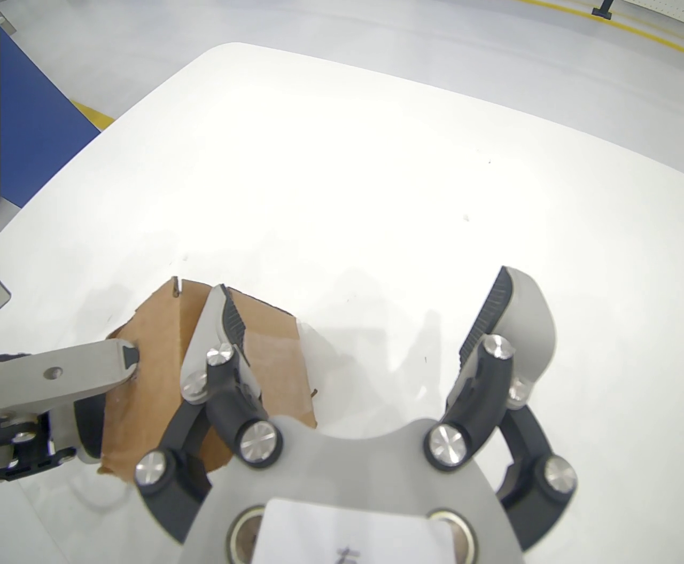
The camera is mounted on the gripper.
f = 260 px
1. Depth estimate for point (169, 110), please. Give it in mm. A rough figure will do. Digits only.
360
2. I need the depth offset of point (417, 108) relative to point (445, 341), please. Give it in mm. A rough figure will do. Digits only.
120
3. So is point (320, 331) further from the camera than 140 mm, would you say?
Yes
4. What's the camera's distance to point (173, 429) (mm)? A rough figure will do. Digits only.
73
5. Estimate the distance between the camera and point (263, 114). Give it in mm. A rough figure will do. Digits only.
338
6. For this image, determine the depth of point (582, 479). Give it in mm. A rough figure will do. Digits only.
158
